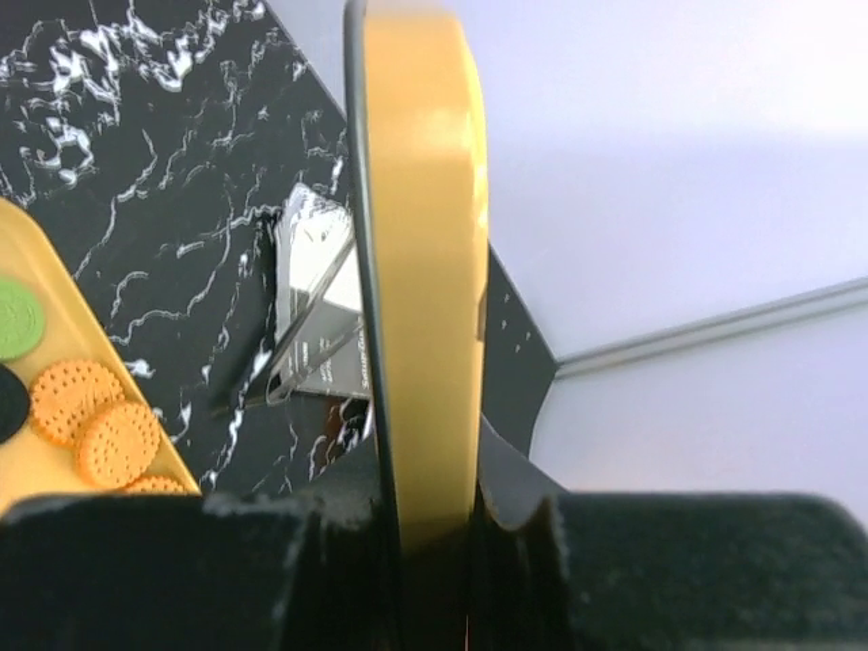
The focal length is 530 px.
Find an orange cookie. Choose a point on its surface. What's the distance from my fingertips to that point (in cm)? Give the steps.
Where the fingertips would meet: at (433, 400), depth ≈ 14.9 cm
Orange cookie: at (71, 389), depth ≈ 27.6 cm
Ahead = object depth − fingertip depth = 27.6 − 14.9 = 12.7 cm
Right of the fingertips ≈ -19.2 cm
Down from the fingertips ≈ 1.1 cm
Total distance = √(ahead² + right² + down²) = √(12.7² + (-19.2)² + 1.1²) = 23.0 cm
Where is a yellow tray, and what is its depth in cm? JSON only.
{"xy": [34, 467], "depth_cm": 26.1}
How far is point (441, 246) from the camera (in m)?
0.05
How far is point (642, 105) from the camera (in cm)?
55.9
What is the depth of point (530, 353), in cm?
75.3
